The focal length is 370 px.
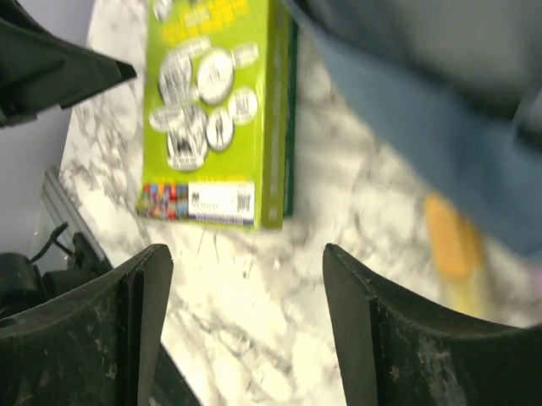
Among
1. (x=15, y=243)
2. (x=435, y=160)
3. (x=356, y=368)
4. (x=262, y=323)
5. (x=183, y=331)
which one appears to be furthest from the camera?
(x=15, y=243)

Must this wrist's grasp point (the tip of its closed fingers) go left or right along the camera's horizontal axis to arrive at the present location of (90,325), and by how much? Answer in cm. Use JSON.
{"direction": "left", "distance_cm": 2.9}

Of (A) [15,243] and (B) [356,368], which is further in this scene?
(A) [15,243]

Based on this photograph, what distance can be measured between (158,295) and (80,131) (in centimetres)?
52.3

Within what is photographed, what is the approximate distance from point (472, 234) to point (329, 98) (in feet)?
0.424

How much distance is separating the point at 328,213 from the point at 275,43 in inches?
4.70

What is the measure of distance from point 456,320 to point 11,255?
1.650ft

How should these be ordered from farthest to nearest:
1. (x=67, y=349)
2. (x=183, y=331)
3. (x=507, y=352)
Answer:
1. (x=183, y=331)
2. (x=67, y=349)
3. (x=507, y=352)

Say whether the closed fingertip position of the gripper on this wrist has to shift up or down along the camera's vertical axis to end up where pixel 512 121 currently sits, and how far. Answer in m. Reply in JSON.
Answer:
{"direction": "up", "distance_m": 0.054}

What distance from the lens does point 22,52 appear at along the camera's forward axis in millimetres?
235

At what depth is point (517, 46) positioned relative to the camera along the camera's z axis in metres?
0.165

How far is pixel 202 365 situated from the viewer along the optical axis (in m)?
0.352

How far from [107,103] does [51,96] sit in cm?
26.7

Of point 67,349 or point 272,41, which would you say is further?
point 272,41

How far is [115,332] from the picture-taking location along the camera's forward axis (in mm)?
91

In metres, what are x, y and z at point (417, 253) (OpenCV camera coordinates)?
(0.086, 0.030, 0.217)

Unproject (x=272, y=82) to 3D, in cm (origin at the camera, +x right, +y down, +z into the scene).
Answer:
(0.1, -7.9, 24.2)

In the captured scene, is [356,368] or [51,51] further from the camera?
[51,51]

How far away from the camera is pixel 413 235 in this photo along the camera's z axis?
0.718ft

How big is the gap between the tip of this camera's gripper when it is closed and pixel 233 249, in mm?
178

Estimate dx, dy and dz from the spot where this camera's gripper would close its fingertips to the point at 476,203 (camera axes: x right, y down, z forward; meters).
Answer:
(0.102, -0.020, 0.017)

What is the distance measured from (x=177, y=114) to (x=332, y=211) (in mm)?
144

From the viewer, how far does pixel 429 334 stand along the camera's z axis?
58 millimetres

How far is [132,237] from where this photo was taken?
1.460 ft

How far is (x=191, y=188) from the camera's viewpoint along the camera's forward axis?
28.0 cm

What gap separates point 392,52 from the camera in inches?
7.41

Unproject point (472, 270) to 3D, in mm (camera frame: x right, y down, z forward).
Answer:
(101, 34, 187)
